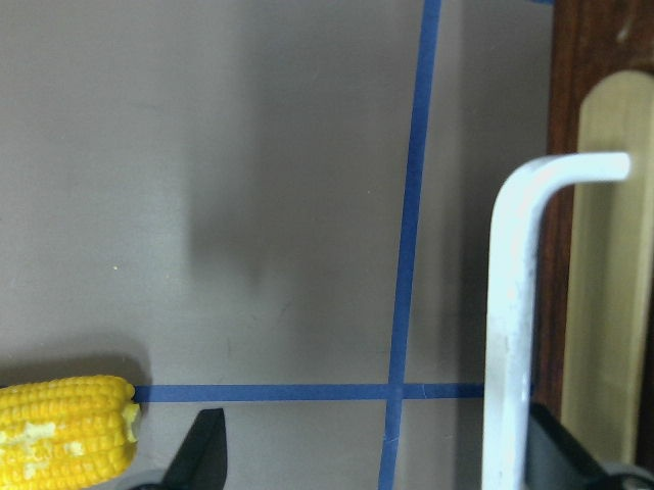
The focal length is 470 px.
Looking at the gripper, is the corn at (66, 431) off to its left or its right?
left

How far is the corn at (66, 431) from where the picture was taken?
around 21 cm

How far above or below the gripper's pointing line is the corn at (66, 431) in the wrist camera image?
down 3 cm

